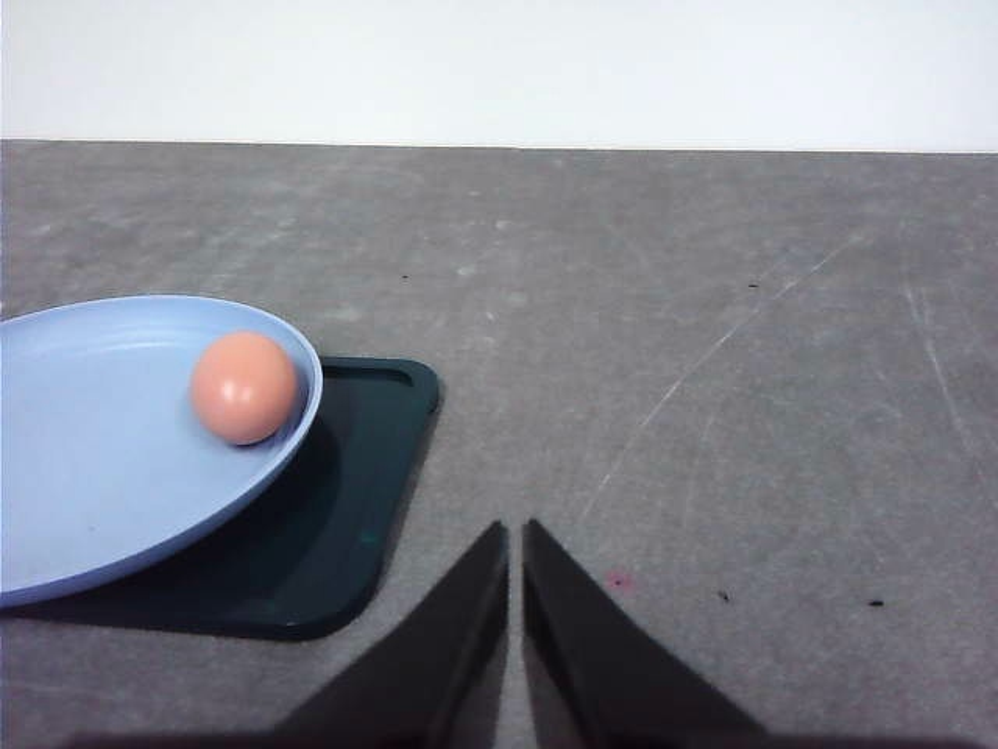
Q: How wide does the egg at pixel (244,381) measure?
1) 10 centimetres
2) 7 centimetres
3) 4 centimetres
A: 3) 4 centimetres
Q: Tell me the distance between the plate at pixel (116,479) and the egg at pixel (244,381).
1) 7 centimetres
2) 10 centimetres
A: 1) 7 centimetres
